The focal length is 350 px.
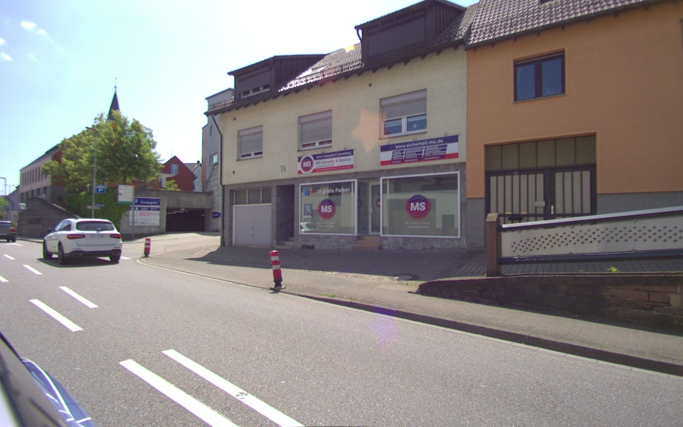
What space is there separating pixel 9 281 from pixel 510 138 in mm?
14776

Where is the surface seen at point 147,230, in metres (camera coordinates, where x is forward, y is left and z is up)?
(29.99, 15.93, -1.46)

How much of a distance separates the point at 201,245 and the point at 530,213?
62.6ft

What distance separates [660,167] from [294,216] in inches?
484

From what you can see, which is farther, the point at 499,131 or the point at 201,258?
the point at 201,258

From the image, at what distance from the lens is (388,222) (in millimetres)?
13306

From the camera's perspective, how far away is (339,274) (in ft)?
33.7

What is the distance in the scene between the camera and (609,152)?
9.52m

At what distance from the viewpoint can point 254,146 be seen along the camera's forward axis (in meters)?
17.6

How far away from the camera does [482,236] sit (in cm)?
1125

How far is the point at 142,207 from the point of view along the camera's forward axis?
97.8 feet

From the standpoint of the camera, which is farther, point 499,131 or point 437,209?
point 437,209

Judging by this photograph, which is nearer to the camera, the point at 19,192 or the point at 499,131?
the point at 499,131

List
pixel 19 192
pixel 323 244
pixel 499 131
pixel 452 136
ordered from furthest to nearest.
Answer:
pixel 19 192 → pixel 323 244 → pixel 452 136 → pixel 499 131

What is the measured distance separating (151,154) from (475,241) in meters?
31.2

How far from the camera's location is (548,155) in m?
10.5

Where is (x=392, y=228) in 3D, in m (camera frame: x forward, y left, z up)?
(13.22, -2.10, -0.59)

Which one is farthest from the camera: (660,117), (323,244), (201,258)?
(201,258)

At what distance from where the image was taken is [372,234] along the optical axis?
1473cm

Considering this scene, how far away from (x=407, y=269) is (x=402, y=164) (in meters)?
4.22

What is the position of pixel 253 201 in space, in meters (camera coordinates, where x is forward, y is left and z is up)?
(17.97, 4.20, 0.53)

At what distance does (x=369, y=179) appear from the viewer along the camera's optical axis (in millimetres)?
13732

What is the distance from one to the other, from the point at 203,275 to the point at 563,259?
9752mm
